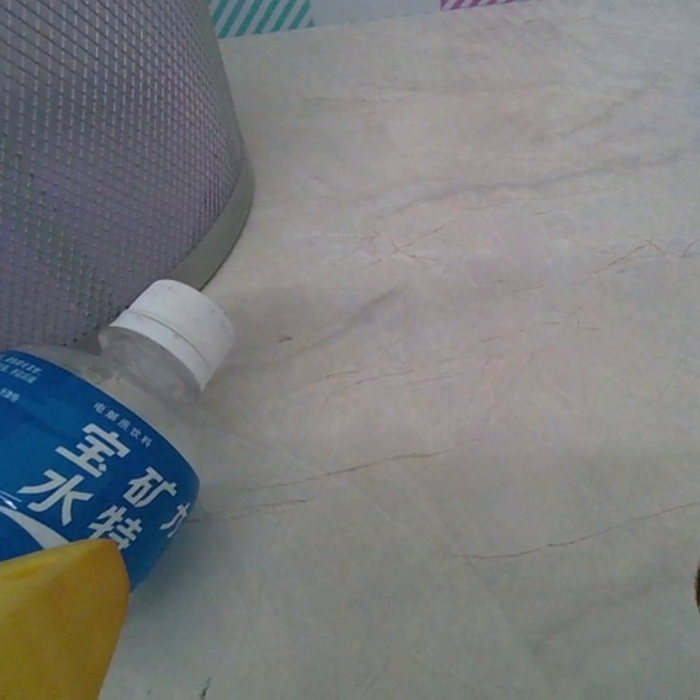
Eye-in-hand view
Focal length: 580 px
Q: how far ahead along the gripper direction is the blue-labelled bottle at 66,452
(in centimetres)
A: 2.9 centimetres
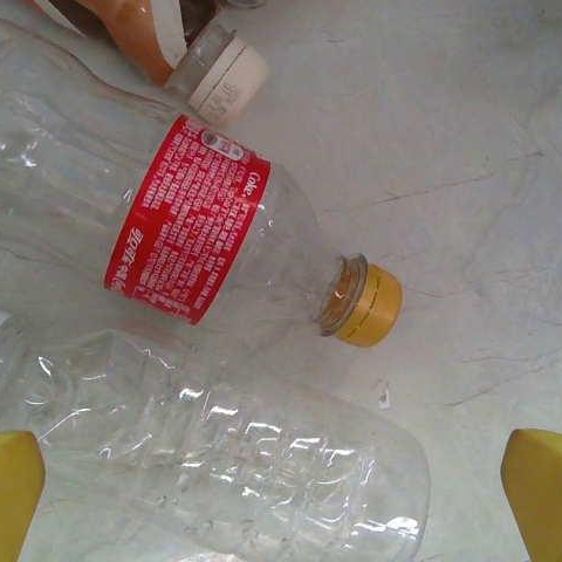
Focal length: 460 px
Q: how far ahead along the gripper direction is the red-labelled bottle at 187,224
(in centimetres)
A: 5.1 centimetres
